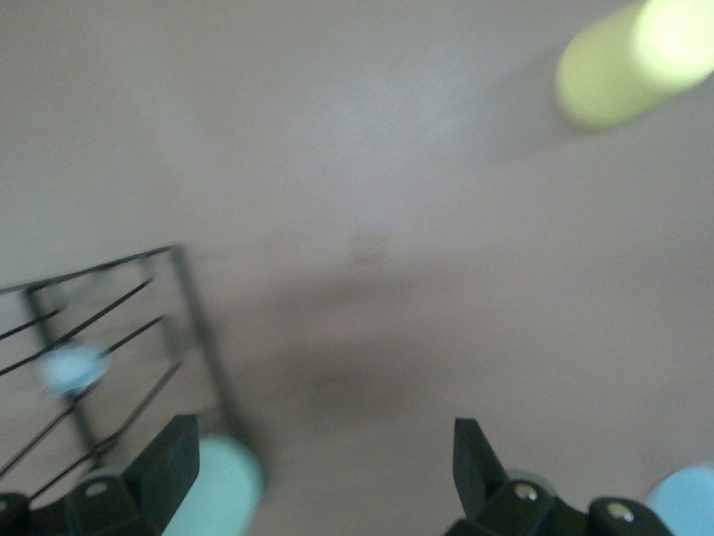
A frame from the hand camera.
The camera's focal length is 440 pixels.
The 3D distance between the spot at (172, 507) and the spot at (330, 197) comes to 25.2 centimeters.
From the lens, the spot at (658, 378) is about 35.8 centimeters away.
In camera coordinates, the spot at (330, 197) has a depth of 34.4 centimeters.
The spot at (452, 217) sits 34.4 centimeters from the camera.
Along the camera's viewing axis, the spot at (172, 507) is 12.9 centimeters out.
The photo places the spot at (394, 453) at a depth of 37.3 centimeters.
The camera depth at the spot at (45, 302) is 36.0 centimeters.
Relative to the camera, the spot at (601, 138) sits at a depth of 33.3 centimeters.
